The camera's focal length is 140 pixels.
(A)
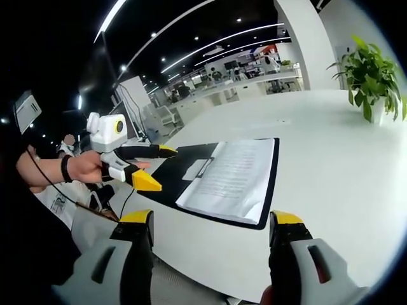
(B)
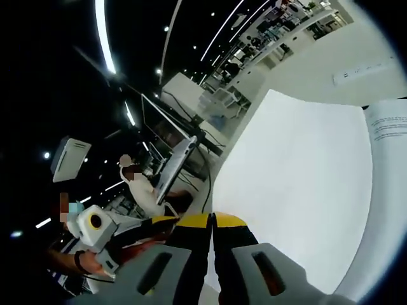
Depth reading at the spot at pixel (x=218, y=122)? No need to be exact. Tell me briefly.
Depth: 3.9 m.
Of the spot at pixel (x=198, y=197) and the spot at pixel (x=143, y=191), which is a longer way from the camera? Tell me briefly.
Probably the spot at pixel (x=143, y=191).
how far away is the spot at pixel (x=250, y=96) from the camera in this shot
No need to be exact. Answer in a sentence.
I'd estimate 2.5 m.
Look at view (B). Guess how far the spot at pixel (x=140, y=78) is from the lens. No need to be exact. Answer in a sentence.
I'd say 3.0 m.
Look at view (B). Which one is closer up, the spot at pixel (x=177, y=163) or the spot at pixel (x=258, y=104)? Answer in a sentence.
The spot at pixel (x=177, y=163) is the nearer one.
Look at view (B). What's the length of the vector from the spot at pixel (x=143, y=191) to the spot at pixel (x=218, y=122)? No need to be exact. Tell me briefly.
Looks like 3.0 m.
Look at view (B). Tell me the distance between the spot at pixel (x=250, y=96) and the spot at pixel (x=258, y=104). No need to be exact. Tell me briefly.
Approximately 2.2 m.
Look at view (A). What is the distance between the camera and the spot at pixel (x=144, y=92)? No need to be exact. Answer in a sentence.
It's about 4.1 m away.
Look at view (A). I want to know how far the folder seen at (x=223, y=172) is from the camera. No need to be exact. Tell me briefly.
Roughly 0.4 m.
